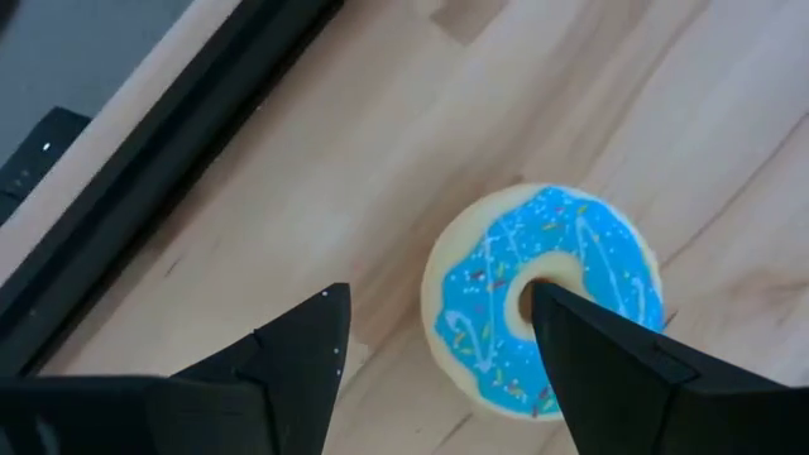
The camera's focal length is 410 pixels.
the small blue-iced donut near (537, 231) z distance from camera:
12.9 cm
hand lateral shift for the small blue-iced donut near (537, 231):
3.1 cm to the right
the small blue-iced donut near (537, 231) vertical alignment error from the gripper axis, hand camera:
1.1 cm up
